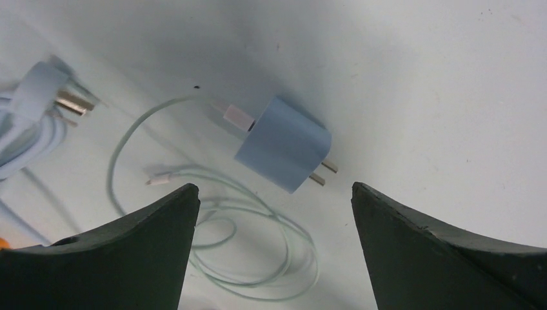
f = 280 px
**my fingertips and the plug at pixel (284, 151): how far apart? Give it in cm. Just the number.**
2.3

